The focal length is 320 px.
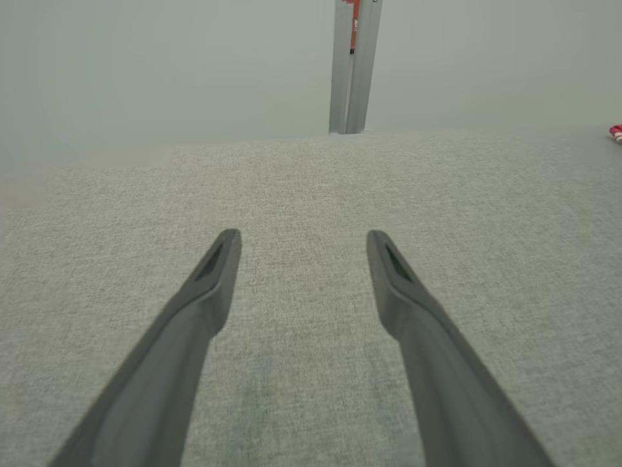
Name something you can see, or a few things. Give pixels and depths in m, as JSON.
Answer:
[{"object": "wall", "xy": [74, 65], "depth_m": 0.482}, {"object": "upright post", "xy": [360, 65], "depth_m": 0.574}]

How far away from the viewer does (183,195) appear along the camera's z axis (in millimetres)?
231

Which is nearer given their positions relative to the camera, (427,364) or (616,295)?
(427,364)

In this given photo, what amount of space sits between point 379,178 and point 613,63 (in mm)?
772

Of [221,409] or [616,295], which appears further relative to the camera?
[616,295]

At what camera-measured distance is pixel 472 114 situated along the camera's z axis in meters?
0.68

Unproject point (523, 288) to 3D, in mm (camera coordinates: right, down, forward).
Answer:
(111, 29, 169)

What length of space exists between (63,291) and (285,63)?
51.7 centimetres

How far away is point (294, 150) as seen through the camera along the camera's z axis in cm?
29.6

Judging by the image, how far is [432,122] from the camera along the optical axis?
0.67 m

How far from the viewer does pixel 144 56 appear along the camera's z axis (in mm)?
496

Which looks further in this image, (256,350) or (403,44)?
(403,44)

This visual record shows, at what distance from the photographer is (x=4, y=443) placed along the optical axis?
110mm

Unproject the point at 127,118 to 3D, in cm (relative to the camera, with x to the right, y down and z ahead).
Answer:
(-34.0, -21.5, 55.6)

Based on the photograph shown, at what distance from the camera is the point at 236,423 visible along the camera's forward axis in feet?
0.39

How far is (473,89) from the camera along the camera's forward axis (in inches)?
25.15

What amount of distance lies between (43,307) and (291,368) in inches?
5.28

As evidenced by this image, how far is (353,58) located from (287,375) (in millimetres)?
584
